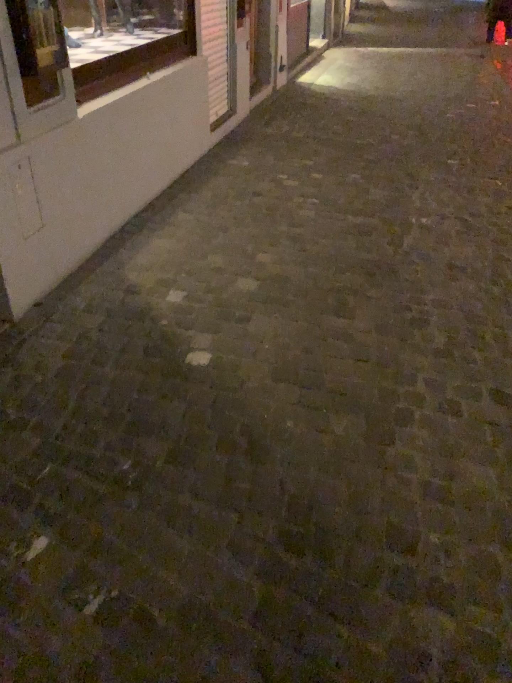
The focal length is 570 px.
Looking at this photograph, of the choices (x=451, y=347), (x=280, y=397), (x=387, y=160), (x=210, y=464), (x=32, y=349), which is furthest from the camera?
(x=387, y=160)

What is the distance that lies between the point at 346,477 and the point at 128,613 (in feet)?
2.33

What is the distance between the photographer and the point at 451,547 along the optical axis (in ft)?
4.88

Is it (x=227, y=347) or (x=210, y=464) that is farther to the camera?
(x=227, y=347)

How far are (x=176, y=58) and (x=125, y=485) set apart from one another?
3.07 meters

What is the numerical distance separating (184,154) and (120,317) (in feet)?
6.59

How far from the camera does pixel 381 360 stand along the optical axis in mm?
2203

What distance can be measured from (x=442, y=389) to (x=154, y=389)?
40.5 inches

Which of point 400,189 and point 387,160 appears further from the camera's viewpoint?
point 387,160

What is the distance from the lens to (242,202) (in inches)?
140

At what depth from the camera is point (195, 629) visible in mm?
1285

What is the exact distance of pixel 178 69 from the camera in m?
3.73

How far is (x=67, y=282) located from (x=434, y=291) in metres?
1.70

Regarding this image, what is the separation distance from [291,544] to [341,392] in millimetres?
672

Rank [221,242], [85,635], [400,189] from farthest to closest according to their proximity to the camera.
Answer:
1. [400,189]
2. [221,242]
3. [85,635]

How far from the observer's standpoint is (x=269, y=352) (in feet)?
7.24

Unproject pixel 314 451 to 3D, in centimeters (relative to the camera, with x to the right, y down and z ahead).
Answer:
(19, 36, 177)

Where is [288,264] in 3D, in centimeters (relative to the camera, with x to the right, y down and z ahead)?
(17, -35, 288)

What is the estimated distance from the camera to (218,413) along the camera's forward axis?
1.89 meters

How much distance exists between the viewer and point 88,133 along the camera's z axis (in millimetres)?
2648

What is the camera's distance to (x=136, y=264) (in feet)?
9.08

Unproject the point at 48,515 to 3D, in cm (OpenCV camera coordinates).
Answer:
(-56, 49, 154)

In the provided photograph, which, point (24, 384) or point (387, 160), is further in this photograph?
point (387, 160)
